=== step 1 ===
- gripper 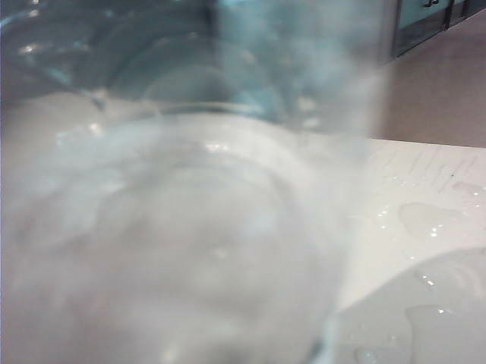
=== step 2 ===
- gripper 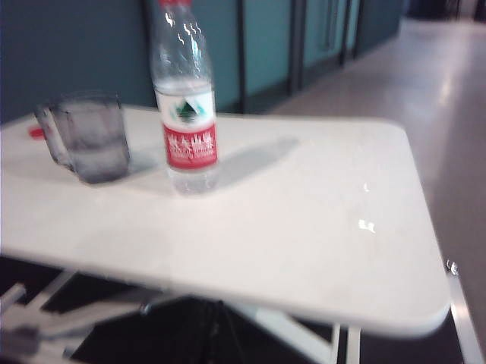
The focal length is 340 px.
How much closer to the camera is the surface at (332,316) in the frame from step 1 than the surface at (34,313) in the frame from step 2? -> 48.2 cm
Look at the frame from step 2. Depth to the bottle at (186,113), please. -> 35.9 cm
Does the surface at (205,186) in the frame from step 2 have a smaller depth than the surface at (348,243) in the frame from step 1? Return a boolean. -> false
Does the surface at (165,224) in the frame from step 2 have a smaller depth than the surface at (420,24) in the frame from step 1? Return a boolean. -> true
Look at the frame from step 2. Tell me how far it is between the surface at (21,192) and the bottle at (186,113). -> 25.0 cm
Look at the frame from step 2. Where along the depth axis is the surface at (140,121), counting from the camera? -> 67.9 cm
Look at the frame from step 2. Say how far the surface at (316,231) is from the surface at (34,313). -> 60.2 cm
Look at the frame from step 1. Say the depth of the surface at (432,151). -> 30.5 cm
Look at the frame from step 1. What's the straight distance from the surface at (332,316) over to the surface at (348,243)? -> 5.7 cm
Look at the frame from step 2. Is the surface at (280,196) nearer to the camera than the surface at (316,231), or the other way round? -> the surface at (316,231)
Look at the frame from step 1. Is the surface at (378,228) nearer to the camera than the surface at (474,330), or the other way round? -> the surface at (474,330)
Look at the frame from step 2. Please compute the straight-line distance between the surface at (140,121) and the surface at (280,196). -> 39.0 cm
